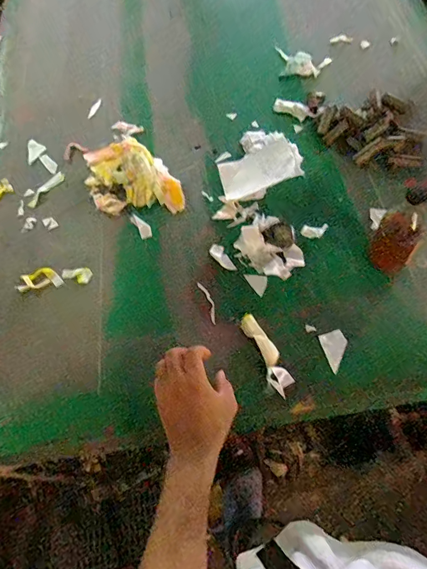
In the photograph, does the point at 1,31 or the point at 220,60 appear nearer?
the point at 220,60

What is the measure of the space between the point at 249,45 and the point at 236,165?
41.9cm

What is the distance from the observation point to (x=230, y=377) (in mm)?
658

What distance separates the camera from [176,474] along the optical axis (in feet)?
1.536

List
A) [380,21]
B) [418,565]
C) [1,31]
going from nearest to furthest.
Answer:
[418,565]
[380,21]
[1,31]

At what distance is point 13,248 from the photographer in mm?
784

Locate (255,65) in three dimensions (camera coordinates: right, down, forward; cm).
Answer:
(10.4, -53.5, 97.5)

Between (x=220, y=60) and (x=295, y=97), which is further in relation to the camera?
(x=220, y=60)

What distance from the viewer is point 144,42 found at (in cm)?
104.7

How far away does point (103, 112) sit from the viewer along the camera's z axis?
0.943 meters

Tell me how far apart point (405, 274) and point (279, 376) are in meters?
0.277

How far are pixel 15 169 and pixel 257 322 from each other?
2.113 feet

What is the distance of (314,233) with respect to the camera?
0.731 metres

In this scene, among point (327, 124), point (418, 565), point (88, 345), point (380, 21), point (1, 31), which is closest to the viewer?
point (418, 565)

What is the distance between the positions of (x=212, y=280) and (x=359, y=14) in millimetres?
763

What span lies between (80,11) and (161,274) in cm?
89.9

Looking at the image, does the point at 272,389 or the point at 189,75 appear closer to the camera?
the point at 272,389

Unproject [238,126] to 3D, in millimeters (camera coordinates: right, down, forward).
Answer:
(56, -351, 886)

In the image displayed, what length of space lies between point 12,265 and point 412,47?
101.9cm

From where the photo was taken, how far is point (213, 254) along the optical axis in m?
0.736

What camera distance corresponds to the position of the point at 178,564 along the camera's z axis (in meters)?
0.408

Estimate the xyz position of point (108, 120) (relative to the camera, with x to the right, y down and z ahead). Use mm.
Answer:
(-243, -383, 927)

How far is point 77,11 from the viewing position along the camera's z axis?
1129 millimetres
